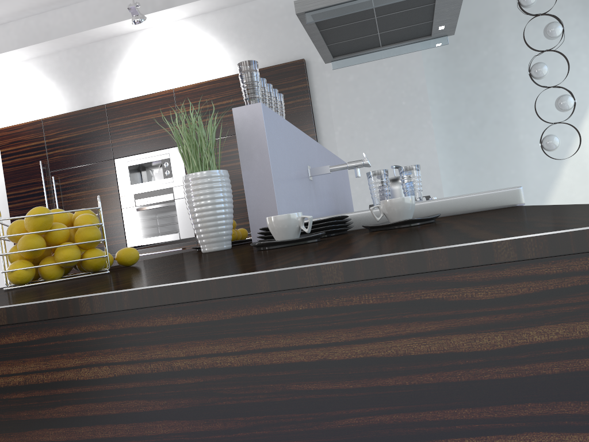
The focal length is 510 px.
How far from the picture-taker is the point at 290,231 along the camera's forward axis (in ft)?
3.47

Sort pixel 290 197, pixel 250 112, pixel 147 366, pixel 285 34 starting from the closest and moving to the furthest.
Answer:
pixel 147 366 < pixel 250 112 < pixel 290 197 < pixel 285 34

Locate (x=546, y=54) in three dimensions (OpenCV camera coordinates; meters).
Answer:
(2.63, -1.74, 5.34)

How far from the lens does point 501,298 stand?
0.45 m

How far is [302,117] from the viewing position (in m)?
4.99

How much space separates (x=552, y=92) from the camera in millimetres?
5334

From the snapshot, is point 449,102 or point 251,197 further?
point 449,102

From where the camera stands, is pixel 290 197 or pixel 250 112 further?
pixel 290 197

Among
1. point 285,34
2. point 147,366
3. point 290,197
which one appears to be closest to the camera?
point 147,366

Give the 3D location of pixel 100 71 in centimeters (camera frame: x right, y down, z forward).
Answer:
(-210, -163, 554)

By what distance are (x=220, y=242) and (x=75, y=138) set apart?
464cm

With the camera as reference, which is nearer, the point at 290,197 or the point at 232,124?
the point at 290,197

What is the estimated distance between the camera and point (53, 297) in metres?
0.59

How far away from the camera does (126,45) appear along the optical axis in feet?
17.9

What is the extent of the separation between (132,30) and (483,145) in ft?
12.9

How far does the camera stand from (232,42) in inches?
205

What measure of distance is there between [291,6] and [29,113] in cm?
318

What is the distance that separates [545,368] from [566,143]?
5.61 metres

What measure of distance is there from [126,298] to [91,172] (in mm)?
5420

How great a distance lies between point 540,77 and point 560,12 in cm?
112

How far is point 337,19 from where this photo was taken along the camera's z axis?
2961mm

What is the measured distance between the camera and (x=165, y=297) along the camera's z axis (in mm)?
520

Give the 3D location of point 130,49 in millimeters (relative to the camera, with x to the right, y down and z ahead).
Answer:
(-1756, -1836, 5453)
